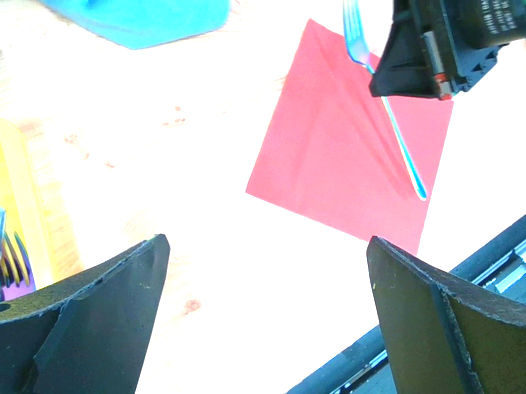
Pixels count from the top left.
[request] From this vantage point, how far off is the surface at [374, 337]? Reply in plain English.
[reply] Somewhere near 365 mm.
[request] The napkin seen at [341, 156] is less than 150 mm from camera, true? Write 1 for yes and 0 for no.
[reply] 0
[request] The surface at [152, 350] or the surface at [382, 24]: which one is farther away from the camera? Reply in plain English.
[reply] The surface at [382, 24] lies farther out.
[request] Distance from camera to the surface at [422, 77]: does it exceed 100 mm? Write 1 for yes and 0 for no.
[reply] 1
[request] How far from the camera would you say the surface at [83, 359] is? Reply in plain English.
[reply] 83 mm from the camera.
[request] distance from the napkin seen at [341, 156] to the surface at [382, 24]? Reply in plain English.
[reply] Approximately 167 mm.
